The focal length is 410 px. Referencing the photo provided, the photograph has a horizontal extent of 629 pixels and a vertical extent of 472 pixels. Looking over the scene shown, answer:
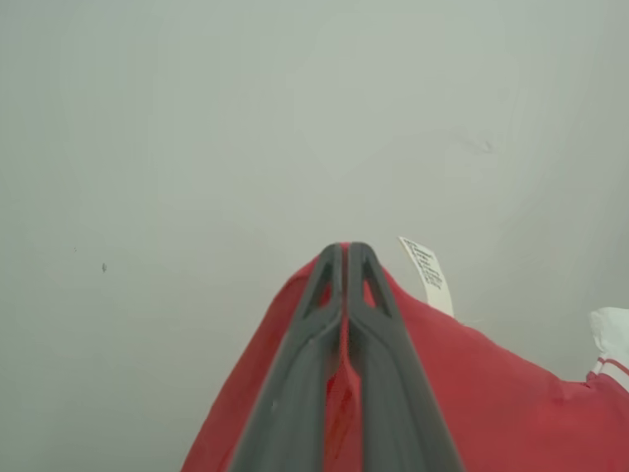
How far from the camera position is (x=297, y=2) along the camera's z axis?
40.5 cm

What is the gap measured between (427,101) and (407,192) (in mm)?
113

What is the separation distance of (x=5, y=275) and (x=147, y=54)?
0.253 meters

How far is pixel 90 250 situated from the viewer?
424mm

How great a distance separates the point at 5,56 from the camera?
349 millimetres

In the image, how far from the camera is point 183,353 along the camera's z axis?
50.5 centimetres

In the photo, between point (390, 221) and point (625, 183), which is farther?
point (625, 183)

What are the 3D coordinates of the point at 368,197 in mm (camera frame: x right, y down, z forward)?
(68, -47, 500)

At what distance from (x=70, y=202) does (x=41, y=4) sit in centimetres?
17.3

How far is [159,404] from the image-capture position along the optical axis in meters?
0.514

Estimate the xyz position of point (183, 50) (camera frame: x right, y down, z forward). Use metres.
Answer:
(-0.124, -0.177, 0.391)

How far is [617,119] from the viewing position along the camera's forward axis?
22.90 inches

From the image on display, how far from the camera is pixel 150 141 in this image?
0.411 meters

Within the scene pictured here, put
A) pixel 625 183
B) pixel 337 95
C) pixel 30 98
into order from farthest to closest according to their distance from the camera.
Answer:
1. pixel 625 183
2. pixel 337 95
3. pixel 30 98

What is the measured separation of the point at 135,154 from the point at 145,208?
0.184ft

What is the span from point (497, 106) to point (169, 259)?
44.9cm

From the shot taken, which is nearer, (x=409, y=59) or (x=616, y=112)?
(x=409, y=59)

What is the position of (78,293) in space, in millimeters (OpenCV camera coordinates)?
(-247, 60, 431)

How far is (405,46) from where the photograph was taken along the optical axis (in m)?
0.451

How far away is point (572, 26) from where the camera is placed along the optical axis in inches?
19.71

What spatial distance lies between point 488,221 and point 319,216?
0.261m

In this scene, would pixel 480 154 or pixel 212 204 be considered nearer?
pixel 212 204

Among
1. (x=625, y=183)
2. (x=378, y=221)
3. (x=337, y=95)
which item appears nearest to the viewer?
(x=337, y=95)
